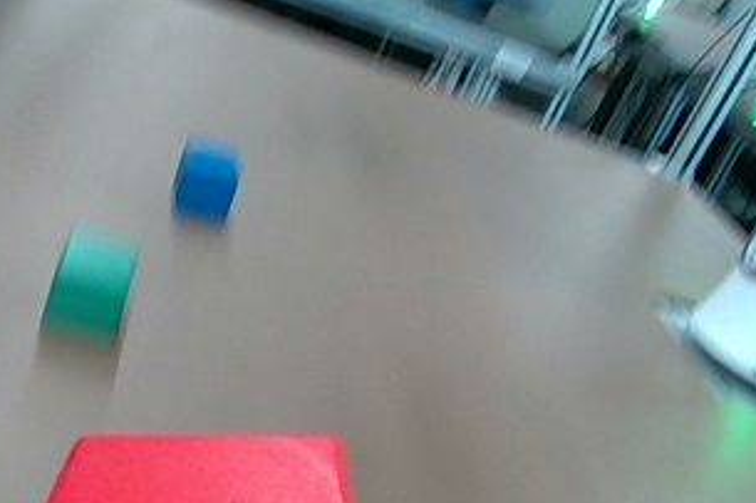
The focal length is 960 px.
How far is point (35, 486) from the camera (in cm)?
52.1
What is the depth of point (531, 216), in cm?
121.5
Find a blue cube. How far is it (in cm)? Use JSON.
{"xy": [211, 167], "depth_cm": 84.5}
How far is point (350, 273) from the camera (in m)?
0.888
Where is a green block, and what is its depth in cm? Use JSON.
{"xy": [95, 268], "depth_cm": 64.7}
